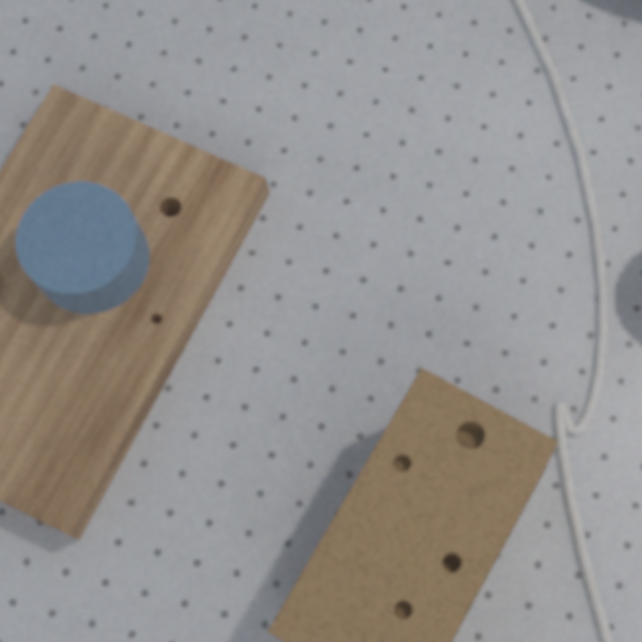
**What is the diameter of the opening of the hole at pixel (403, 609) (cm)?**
0.7 centimeters

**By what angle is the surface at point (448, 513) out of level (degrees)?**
0 degrees

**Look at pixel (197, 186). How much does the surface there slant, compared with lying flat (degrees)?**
0 degrees

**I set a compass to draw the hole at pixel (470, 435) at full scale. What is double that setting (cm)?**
1.1 centimeters

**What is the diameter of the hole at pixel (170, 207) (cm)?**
1.0 centimeters

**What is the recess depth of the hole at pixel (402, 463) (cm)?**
0.5 centimeters

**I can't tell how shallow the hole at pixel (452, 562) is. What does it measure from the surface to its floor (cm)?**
0.9 centimeters

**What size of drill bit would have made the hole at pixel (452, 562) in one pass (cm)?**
0.8 centimeters

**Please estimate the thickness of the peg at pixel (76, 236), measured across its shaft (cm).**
5.1 centimeters

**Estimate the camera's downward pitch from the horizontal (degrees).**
72 degrees

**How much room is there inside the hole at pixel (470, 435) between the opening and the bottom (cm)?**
0.8 centimeters

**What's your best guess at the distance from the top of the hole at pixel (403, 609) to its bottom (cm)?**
0.6 centimeters

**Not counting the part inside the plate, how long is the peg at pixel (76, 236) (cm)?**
2.7 centimeters

